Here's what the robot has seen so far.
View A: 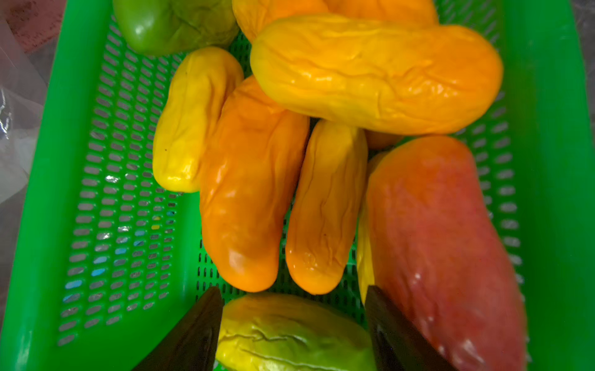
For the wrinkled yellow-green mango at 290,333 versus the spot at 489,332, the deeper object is the wrinkled yellow-green mango at 290,333.
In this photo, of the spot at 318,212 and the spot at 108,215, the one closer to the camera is the spot at 318,212.
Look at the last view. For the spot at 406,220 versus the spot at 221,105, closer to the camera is the spot at 406,220.
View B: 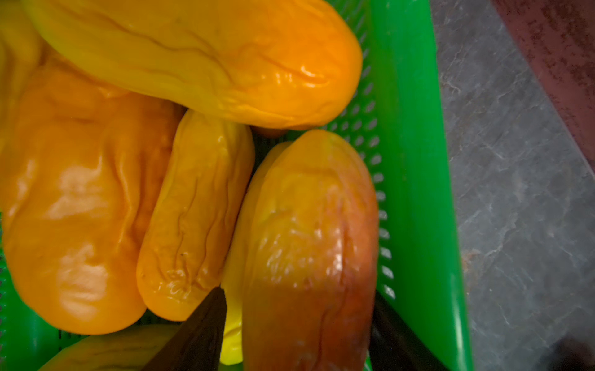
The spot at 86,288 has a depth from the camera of 10 cm.
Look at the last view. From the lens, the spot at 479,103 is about 19 cm away.
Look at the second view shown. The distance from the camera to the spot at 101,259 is 10 cm.
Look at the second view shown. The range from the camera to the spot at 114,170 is 10 cm.
